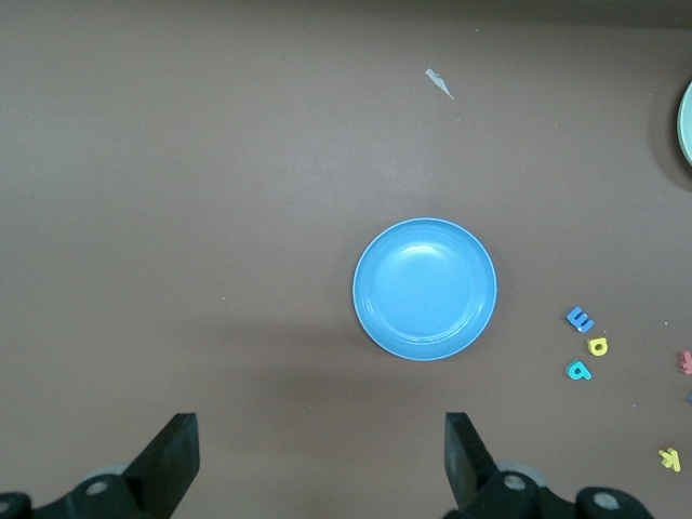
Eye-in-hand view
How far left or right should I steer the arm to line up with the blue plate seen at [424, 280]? Right 11.5 cm.
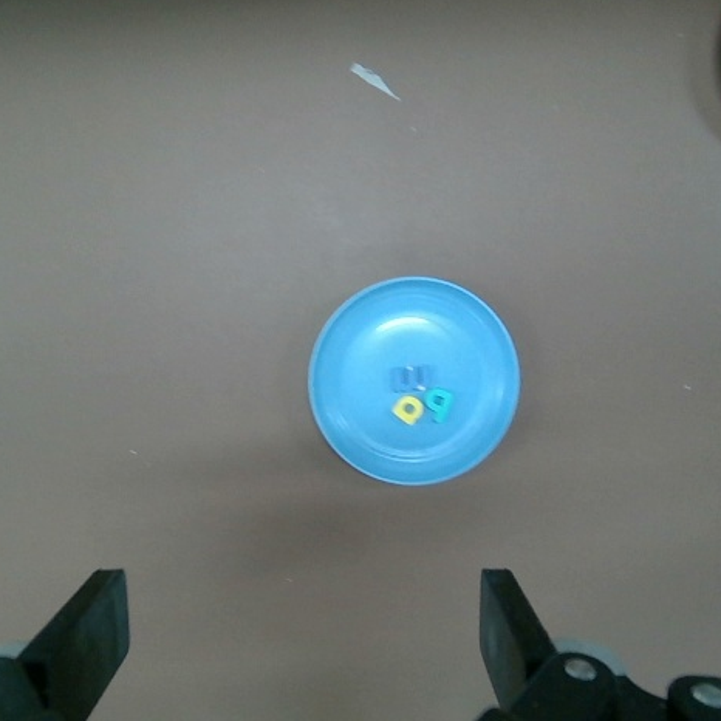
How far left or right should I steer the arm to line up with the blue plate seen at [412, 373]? Right 7.6 cm.
